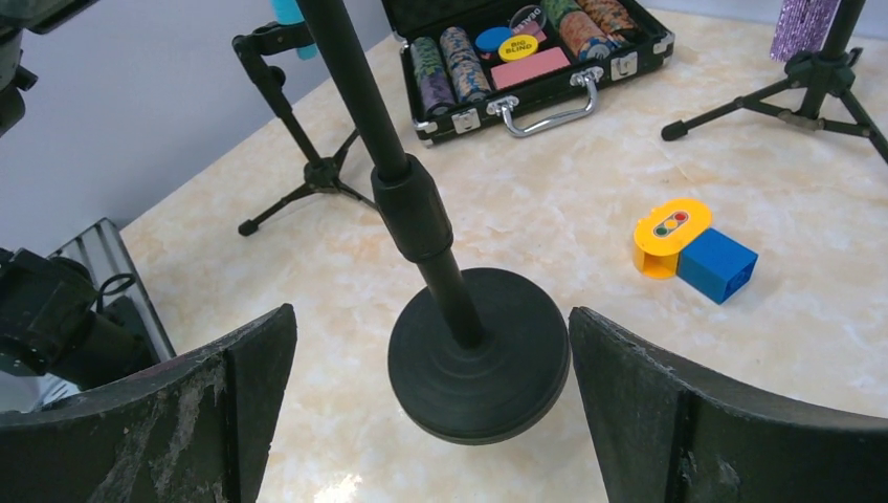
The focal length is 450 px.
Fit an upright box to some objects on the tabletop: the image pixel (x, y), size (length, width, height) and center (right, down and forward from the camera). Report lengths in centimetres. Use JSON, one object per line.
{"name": "blue toy block", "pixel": [715, 264], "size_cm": [4.0, 3.8, 3.3], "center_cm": [19.8, 1.5, 32.9]}
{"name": "yellow toy block", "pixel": [660, 237], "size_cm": [6.4, 3.7, 3.3], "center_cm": [17.7, -0.8, 35.6]}

